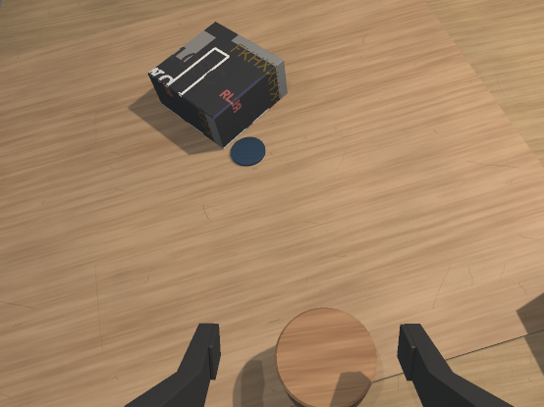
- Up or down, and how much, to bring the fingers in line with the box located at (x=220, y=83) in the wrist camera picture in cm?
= up: 9.1
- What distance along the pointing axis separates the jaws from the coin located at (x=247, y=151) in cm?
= 15.1
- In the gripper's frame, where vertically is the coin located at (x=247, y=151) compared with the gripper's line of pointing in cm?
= up: 4.8
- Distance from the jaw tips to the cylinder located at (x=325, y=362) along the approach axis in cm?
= 1.8
